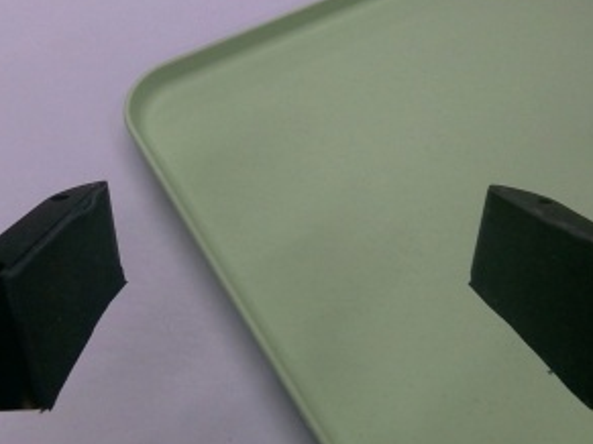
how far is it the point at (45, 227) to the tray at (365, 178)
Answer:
Approx. 16.8 cm
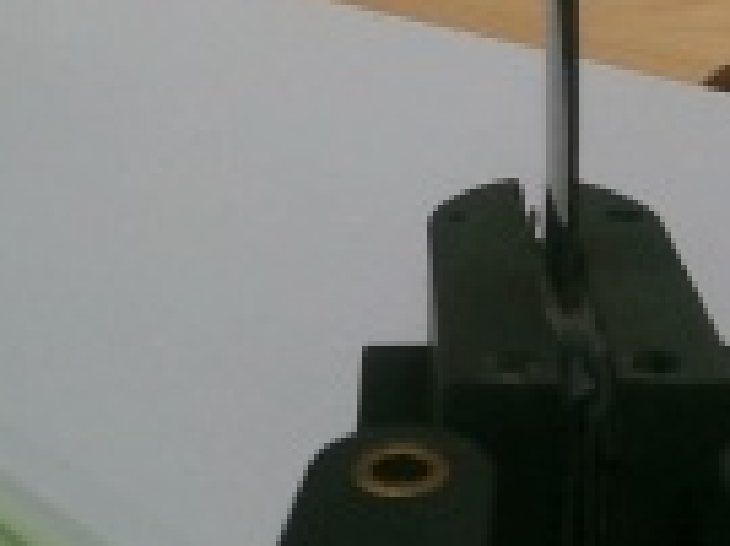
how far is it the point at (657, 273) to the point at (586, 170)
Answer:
Approx. 28.2 cm
